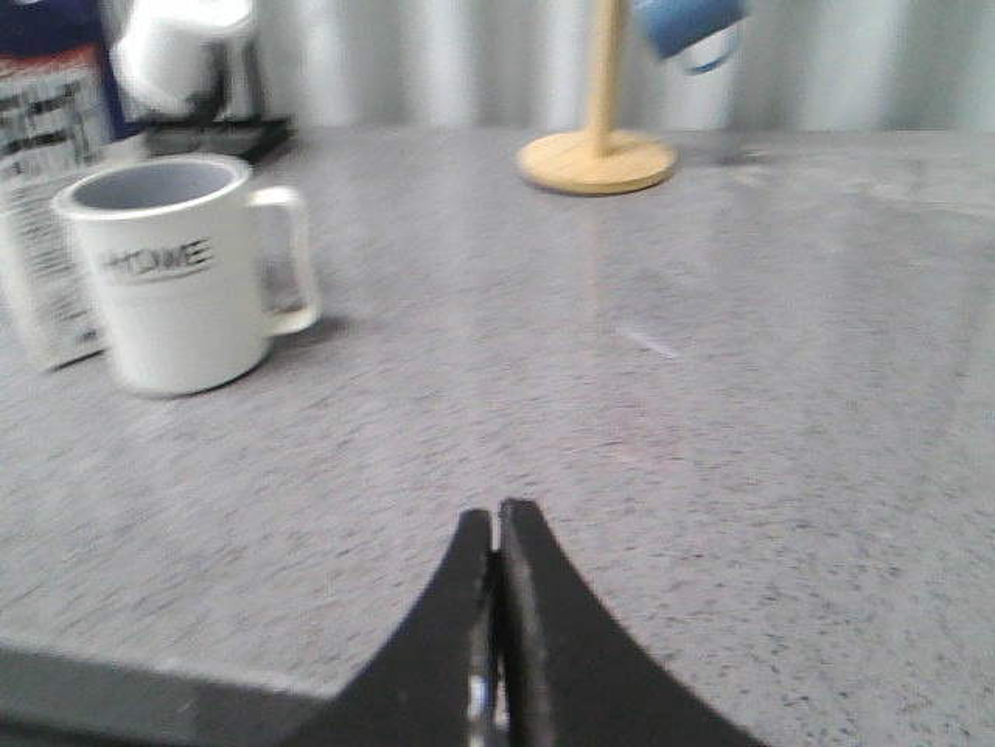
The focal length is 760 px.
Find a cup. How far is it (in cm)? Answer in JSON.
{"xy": [171, 274], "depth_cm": 34.6}
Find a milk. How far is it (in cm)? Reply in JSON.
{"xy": [42, 204], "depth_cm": 37.5}
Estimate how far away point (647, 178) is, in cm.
60.1
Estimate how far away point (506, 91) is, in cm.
77.1
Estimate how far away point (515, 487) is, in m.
0.312
